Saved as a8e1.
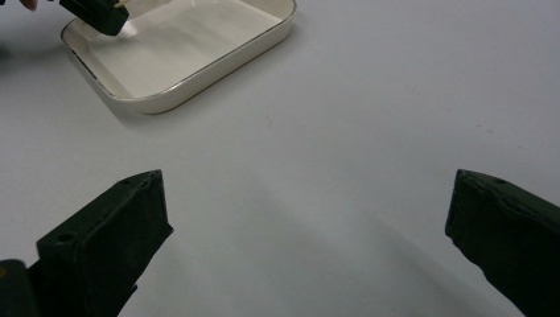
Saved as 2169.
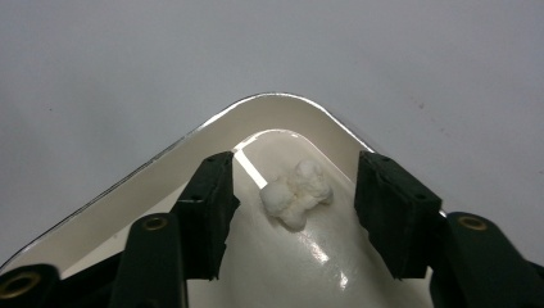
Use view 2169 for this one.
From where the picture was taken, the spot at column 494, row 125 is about 12.4 centimetres away.
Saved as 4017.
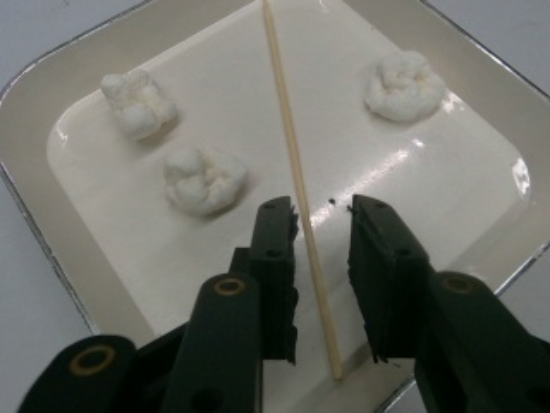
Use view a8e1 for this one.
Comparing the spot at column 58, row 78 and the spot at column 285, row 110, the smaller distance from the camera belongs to the spot at column 285, row 110.
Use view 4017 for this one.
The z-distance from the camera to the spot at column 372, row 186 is 12.6 centimetres.
